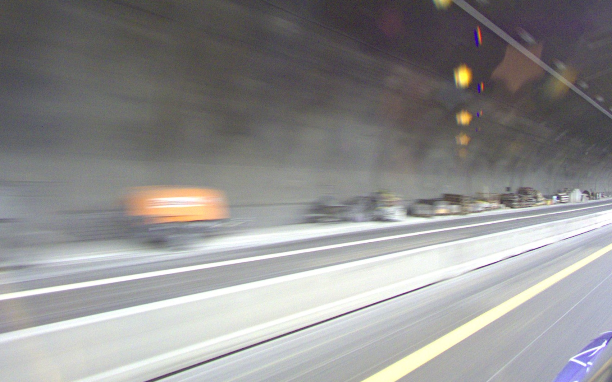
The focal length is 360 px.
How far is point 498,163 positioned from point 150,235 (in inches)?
986

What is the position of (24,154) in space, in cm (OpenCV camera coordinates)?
(-639, -80, 790)

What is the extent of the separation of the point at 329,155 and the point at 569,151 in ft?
105

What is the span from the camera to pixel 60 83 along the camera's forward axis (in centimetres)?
798

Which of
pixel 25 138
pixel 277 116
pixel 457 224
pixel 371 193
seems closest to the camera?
pixel 25 138

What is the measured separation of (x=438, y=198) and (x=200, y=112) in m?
14.8

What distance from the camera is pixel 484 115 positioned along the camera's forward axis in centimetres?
2049

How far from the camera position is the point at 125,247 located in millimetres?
7943

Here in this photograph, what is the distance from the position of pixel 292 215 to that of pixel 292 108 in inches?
145

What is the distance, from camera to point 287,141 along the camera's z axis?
12.8 metres

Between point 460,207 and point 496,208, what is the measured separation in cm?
543

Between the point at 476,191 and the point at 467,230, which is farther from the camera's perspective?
the point at 476,191

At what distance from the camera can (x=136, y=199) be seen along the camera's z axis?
26.1ft

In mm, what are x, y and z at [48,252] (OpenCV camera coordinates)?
(-4830, 1121, 6574)

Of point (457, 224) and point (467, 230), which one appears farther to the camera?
point (457, 224)

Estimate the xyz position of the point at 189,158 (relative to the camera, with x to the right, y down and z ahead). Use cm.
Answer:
(-347, -95, 1053)

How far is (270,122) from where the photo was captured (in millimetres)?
12078

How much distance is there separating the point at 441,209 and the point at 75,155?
15.6 metres

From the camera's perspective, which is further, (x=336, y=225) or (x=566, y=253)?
(x=336, y=225)

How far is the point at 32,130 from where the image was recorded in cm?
794

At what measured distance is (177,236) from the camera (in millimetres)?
7947

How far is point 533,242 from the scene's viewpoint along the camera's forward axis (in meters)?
8.70

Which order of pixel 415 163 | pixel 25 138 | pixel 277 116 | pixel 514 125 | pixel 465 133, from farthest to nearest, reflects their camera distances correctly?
1. pixel 514 125
2. pixel 465 133
3. pixel 415 163
4. pixel 277 116
5. pixel 25 138
